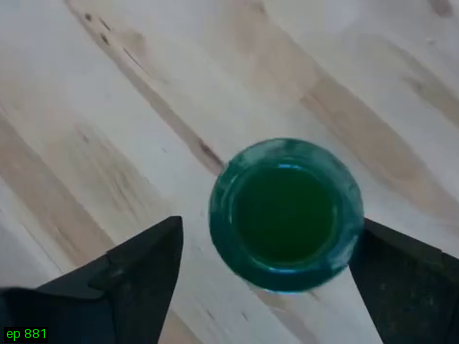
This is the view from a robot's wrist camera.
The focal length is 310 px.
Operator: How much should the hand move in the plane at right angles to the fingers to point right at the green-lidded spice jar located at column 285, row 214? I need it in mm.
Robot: Adjust 3 mm to the right and 18 mm up.
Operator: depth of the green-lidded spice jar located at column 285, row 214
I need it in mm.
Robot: That's 81 mm.
